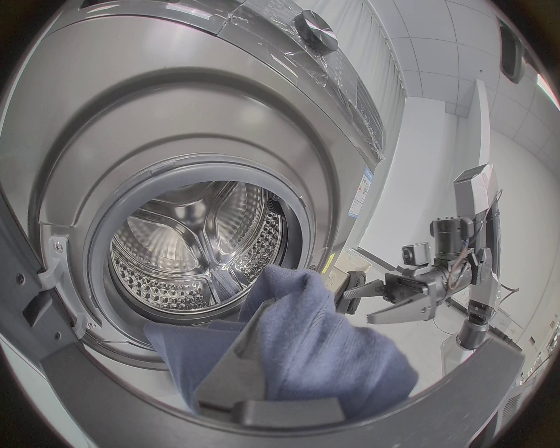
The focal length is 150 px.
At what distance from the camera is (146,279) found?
1.048 ft

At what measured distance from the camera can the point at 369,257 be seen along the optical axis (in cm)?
202.5

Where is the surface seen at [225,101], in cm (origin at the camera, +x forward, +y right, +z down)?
(10.3, -4.7, -10.4)

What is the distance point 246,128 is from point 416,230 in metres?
2.414

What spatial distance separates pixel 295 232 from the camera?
0.258 meters

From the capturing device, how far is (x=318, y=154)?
0.617 feet

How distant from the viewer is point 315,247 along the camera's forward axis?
0.295m

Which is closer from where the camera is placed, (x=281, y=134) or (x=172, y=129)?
(x=172, y=129)

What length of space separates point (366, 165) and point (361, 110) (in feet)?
0.373

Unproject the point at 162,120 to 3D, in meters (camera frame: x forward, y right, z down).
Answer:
(0.083, -0.090, -0.079)

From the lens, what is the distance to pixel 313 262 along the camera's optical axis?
309mm

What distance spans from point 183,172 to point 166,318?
274 millimetres

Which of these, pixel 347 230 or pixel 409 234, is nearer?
pixel 347 230

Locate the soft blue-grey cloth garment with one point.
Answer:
(326, 350)

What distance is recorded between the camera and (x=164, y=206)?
1.110 feet

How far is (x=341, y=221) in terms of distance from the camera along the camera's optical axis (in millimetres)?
297

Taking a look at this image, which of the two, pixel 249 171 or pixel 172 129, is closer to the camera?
pixel 172 129

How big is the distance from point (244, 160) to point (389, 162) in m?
2.462
